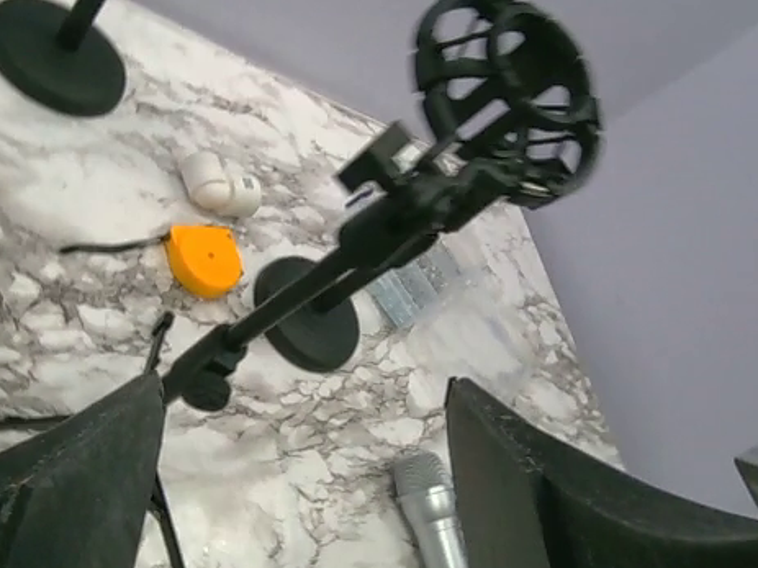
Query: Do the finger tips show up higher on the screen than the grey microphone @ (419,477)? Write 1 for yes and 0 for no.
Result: 1
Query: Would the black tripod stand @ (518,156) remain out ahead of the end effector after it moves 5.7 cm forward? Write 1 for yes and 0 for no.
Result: 1
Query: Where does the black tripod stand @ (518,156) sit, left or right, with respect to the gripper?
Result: right
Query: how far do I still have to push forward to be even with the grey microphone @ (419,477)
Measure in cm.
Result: 15.0 cm
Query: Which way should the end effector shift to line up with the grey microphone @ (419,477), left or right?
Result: right
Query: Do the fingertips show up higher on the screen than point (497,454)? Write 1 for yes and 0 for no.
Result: 1
